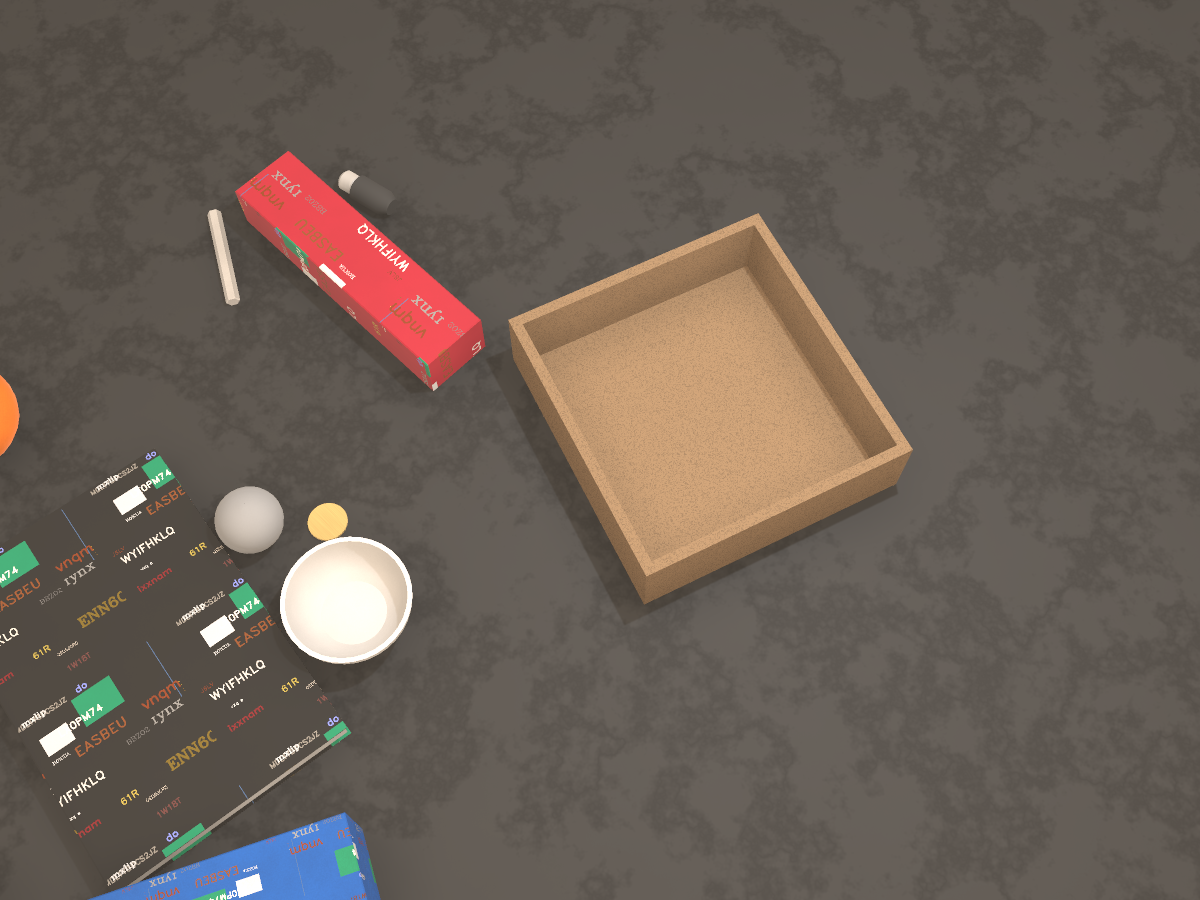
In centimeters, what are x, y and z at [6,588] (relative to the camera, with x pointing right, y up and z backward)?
(-37.2, -8.7, -84.3)

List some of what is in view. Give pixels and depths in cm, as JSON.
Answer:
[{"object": "coin", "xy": [327, 521], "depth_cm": 87.6}, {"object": "bin", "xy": [705, 405], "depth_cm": 90.9}]

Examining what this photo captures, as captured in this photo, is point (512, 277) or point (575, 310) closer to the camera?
point (575, 310)

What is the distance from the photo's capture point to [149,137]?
3.306 ft

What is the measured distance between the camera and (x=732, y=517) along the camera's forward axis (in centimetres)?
87.4

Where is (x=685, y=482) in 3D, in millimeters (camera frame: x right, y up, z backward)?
(56, -21, -885)

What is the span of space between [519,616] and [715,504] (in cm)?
14.7

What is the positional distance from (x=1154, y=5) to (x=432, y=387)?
0.646m

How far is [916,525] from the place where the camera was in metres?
0.875

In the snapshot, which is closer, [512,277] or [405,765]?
[405,765]

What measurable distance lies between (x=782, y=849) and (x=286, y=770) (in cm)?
29.6

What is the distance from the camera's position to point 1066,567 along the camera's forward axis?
862 millimetres

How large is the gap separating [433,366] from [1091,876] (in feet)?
1.678

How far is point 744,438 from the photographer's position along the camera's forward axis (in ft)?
2.947

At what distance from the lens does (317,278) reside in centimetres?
93.9

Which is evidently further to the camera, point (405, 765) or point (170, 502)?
point (170, 502)

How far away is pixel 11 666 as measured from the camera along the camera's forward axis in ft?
2.696

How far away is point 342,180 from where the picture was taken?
97.2cm
